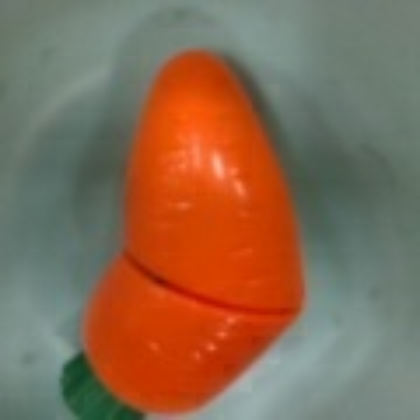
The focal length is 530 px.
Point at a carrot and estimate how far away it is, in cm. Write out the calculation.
Pixel: (204, 274)
Endpoints: (126, 218), (298, 266)
Span in the image = sqrt((298 - 126)^2 + (266 - 218)^2) = 179 px
Physical span ≈ 3.2 cm
Depth = focal length * physical span / span in the image = 530 * 3.2 / 179 = 9.5 cm
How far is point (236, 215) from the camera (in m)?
0.090
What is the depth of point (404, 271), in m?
0.122
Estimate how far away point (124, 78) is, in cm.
10.9
